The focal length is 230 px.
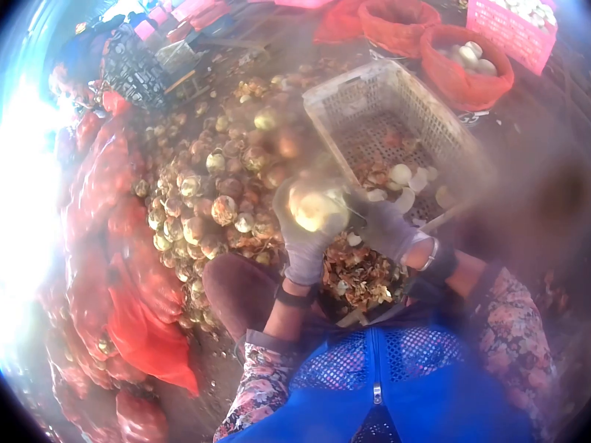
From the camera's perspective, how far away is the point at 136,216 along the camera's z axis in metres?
0.869

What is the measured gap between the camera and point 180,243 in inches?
30.49

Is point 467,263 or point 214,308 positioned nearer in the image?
point 467,263

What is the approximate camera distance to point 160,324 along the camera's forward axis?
0.794 metres

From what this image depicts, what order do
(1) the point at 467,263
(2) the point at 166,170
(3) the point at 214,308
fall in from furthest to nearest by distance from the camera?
(2) the point at 166,170, (3) the point at 214,308, (1) the point at 467,263

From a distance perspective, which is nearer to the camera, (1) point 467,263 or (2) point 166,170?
(1) point 467,263

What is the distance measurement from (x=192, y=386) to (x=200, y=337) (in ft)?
1.046

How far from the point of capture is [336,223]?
1.001 ft

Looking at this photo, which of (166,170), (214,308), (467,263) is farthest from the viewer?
(166,170)

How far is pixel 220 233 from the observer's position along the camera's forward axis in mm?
720

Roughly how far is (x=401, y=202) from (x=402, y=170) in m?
0.108

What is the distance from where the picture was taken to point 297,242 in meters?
0.323

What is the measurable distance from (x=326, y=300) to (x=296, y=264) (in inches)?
17.73

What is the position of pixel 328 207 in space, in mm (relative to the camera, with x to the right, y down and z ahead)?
(44, -18, 304)

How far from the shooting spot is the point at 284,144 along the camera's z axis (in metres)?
0.764

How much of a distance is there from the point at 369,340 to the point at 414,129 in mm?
759

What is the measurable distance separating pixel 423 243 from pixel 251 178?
623 mm

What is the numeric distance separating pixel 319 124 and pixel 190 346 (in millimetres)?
1009

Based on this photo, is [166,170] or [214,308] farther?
[166,170]

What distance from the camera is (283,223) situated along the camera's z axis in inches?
13.20

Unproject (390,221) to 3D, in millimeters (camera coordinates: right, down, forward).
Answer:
(135, 1, 304)

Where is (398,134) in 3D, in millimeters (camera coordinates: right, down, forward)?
(391, -331, 756)

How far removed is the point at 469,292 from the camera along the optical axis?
0.252 m
